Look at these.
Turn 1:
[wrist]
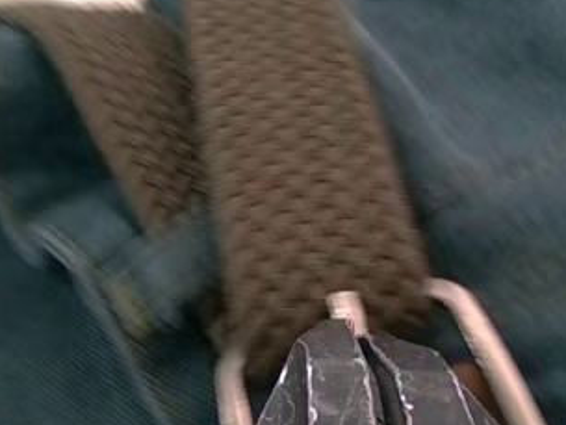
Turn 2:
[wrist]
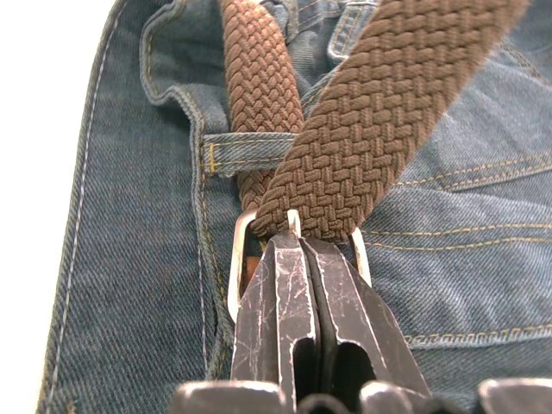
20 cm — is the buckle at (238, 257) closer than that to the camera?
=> Yes.
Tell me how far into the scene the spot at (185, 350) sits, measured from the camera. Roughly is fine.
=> About 9 cm.
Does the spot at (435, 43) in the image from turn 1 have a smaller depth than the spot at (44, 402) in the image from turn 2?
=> No.
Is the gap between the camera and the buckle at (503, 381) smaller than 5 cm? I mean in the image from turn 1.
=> No.
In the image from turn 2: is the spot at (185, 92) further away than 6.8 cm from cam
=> Yes.
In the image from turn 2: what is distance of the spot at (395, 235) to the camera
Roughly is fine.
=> About 12 cm.
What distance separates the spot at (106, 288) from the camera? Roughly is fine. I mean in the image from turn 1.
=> About 12 cm.
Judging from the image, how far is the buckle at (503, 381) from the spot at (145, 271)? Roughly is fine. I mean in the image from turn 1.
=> About 6 cm.
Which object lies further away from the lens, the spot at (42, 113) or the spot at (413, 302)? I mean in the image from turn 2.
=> The spot at (42, 113).
